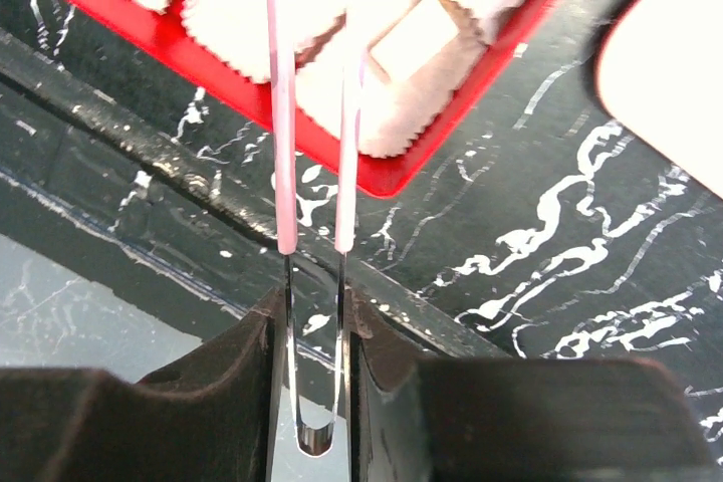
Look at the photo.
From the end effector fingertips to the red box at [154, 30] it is 6.1 inches.
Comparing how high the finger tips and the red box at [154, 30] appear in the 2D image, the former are lower.
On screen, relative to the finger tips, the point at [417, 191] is higher.
